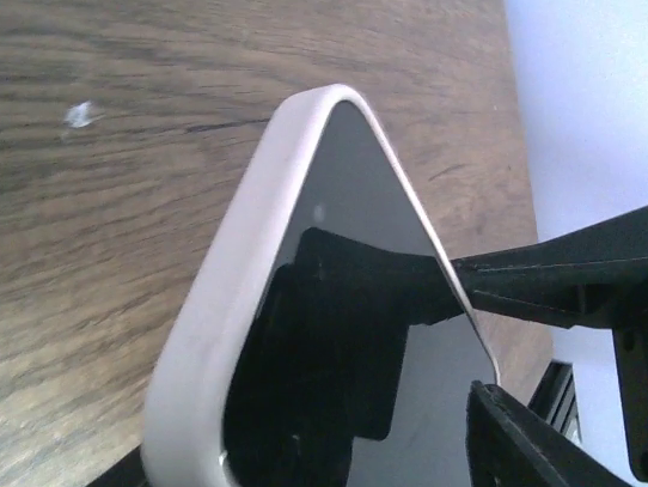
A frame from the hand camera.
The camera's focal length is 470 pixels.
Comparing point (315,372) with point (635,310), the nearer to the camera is point (315,372).
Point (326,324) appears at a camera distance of 3 in.
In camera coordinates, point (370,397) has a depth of 4 in.
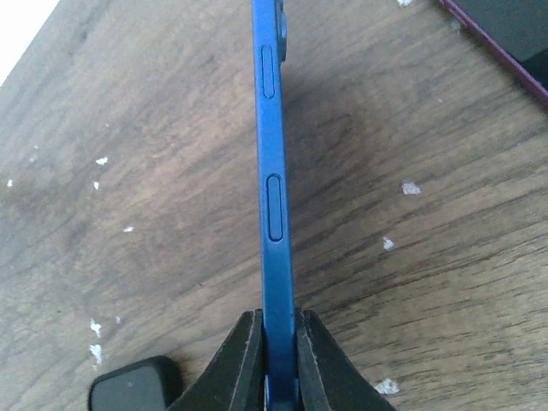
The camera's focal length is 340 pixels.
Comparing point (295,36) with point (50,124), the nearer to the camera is point (295,36).
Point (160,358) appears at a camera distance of 7 in.
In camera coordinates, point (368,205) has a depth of 5 in.
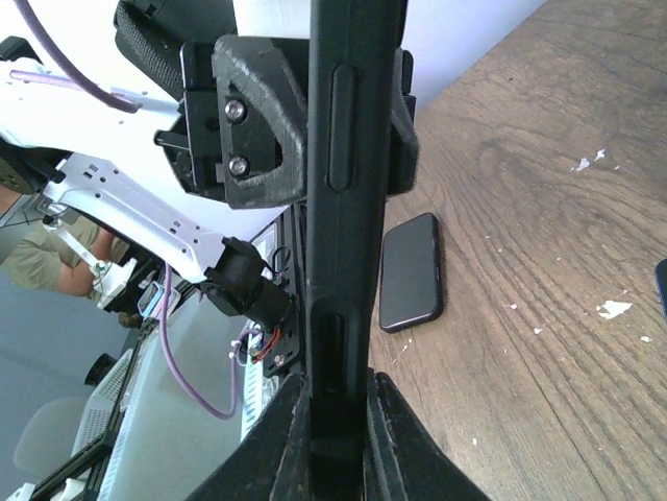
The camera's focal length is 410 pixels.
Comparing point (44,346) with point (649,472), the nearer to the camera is point (649,472).
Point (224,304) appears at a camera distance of 21 in.
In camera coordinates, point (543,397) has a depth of 12 in.
